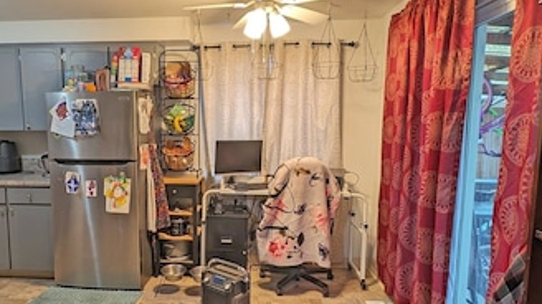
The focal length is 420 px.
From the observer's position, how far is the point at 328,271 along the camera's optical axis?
3.79 meters

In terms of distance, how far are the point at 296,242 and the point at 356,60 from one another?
70.8 inches

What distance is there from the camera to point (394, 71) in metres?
3.42

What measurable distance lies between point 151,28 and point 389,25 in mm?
2047

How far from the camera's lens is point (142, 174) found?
11.1 ft

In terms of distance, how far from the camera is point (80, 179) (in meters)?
3.29

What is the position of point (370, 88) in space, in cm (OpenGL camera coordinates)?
(87, 58, -410)

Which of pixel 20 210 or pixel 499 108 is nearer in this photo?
pixel 499 108

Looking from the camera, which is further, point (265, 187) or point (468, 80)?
point (265, 187)

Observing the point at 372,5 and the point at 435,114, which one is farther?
the point at 372,5

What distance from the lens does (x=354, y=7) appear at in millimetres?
3635

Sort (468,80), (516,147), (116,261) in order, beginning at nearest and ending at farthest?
(516,147) < (468,80) < (116,261)

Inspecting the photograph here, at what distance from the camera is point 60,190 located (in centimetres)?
331

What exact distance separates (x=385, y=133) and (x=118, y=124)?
7.00 feet

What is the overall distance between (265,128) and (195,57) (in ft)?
3.12

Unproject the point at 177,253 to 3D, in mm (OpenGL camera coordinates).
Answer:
(-880, -938, -3770)

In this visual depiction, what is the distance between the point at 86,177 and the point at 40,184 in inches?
20.9

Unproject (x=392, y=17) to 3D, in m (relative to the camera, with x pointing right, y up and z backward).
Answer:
(0.92, 1.06, -3.59)

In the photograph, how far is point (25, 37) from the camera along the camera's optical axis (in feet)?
12.1

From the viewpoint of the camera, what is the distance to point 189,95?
397 centimetres

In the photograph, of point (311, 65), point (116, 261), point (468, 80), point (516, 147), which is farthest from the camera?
point (311, 65)

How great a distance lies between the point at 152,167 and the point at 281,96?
1.39 m

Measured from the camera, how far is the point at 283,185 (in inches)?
134
